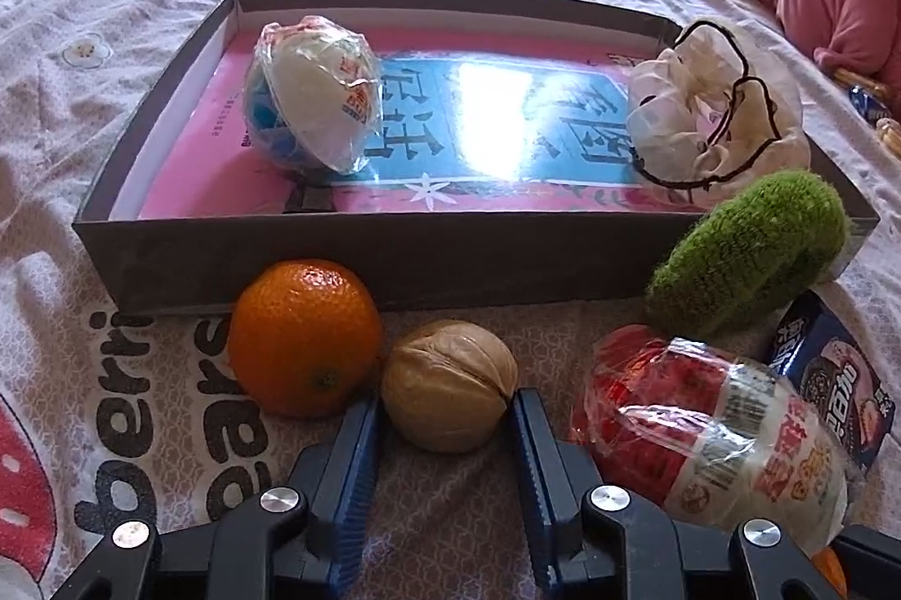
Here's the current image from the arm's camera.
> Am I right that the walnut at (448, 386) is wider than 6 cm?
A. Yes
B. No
B.
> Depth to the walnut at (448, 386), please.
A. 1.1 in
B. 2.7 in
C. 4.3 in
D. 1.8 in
C.
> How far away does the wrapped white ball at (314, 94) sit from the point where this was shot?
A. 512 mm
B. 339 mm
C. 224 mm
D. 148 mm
D.
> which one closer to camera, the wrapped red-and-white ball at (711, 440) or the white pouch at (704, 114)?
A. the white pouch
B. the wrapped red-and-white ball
B.
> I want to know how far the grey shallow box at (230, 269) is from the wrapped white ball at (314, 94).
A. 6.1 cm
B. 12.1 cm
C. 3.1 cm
A.
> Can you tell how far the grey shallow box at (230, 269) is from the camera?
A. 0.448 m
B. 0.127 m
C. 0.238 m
B.
